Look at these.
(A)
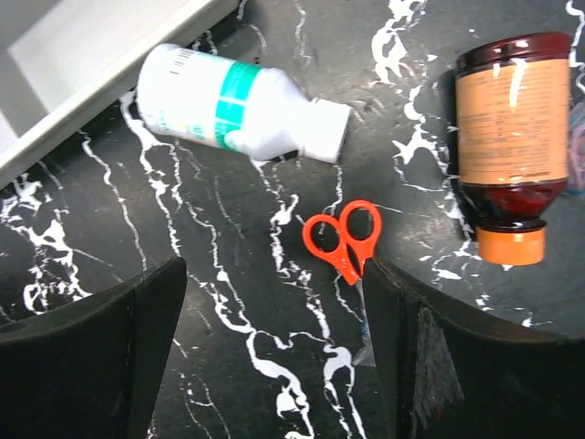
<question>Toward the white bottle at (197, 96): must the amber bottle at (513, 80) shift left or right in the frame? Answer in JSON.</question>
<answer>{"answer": "left"}</answer>
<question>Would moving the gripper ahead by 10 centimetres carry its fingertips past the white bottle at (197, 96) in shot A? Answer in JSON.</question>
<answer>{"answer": true}</answer>
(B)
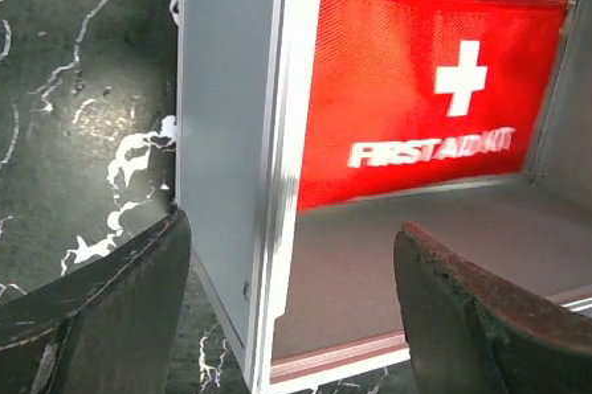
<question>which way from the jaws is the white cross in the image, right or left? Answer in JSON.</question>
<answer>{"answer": "right"}</answer>
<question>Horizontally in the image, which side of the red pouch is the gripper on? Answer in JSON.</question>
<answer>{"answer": "left"}</answer>
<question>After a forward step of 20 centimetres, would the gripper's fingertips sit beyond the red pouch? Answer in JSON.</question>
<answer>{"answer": true}</answer>
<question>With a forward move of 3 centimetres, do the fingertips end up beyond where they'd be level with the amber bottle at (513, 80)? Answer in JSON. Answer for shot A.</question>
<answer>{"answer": false}</answer>
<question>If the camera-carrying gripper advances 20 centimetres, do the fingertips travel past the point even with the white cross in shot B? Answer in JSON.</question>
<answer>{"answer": true}</answer>
